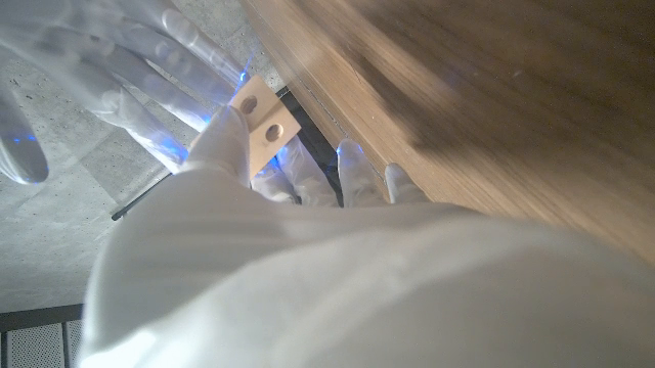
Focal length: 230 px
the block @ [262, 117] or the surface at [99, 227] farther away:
The surface at [99, 227].
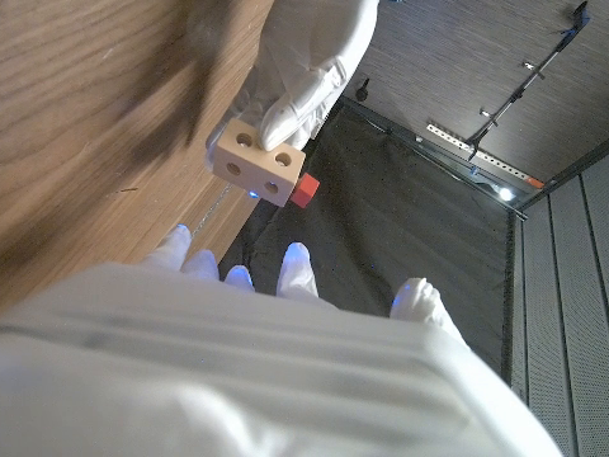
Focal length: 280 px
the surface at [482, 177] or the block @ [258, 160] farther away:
The surface at [482, 177].
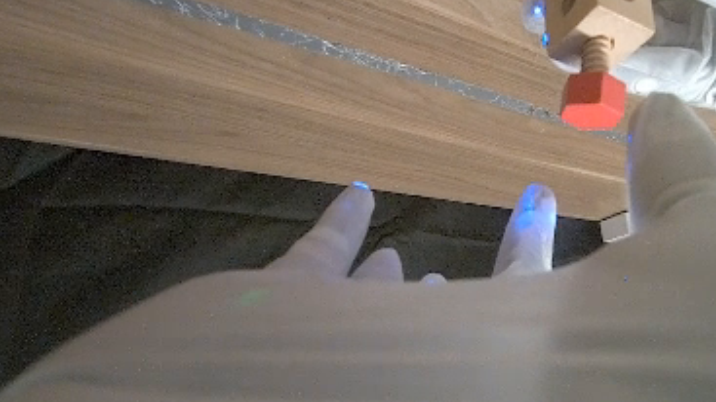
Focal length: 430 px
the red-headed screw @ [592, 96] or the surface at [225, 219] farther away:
The surface at [225, 219].
